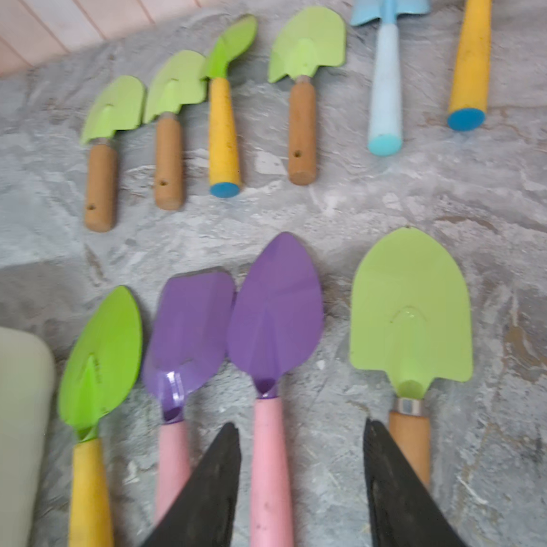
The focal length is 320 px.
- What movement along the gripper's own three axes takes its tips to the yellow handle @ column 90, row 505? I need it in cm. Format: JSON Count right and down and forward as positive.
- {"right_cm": -13.8, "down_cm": 13.4, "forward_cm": 5.3}
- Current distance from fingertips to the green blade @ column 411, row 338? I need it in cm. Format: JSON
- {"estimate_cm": 11.9}
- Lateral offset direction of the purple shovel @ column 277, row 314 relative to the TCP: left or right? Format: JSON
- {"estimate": "left"}
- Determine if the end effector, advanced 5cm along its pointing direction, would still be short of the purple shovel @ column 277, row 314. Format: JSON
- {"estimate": true}
